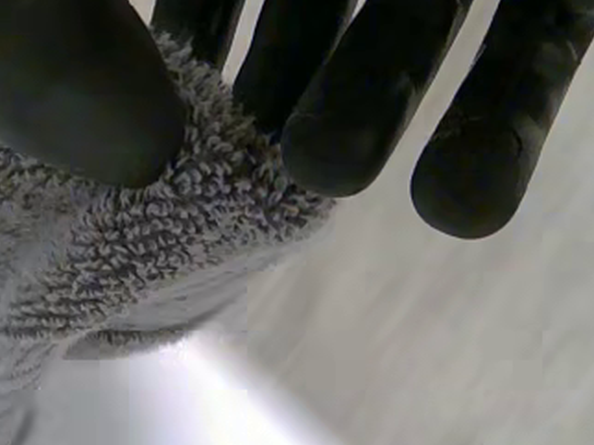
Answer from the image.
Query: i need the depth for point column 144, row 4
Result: 73.8 cm
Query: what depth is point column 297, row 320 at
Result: 62.3 cm
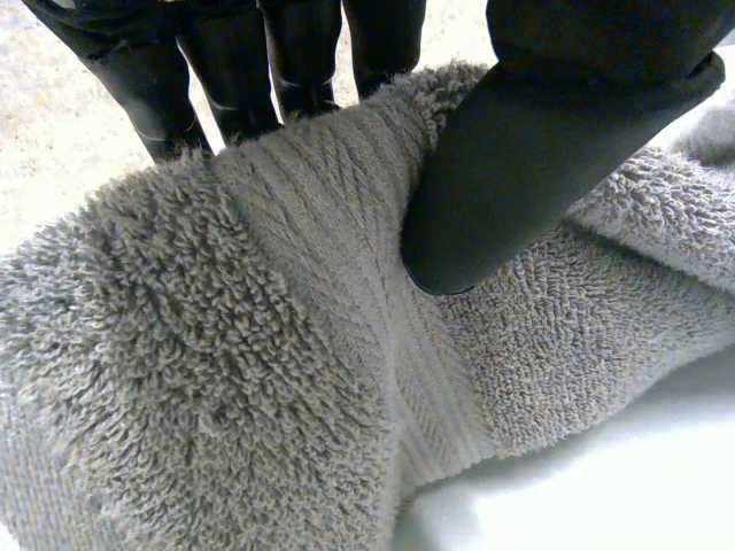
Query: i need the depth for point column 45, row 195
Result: 58.2 cm
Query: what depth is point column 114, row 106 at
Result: 58.0 cm
